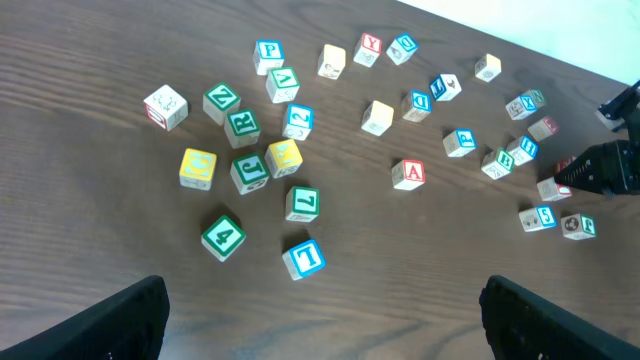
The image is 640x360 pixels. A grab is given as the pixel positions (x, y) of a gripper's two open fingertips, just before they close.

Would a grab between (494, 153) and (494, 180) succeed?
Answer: Yes

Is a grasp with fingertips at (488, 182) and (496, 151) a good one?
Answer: Yes

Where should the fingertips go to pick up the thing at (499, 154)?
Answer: [[479, 155], [507, 176]]

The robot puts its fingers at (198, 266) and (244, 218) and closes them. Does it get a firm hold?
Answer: Yes

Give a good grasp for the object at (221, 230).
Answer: [[203, 222], [240, 260]]

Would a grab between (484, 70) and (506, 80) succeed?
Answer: No

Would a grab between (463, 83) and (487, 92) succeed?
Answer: No

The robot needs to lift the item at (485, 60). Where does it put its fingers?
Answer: [[466, 65], [499, 76]]

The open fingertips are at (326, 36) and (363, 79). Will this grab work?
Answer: No

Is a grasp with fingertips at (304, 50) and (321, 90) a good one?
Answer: No

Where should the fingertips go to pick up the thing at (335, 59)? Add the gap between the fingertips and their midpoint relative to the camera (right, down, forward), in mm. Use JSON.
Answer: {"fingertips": [[310, 60], [345, 72]], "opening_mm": 52, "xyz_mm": [8, -160, 456]}

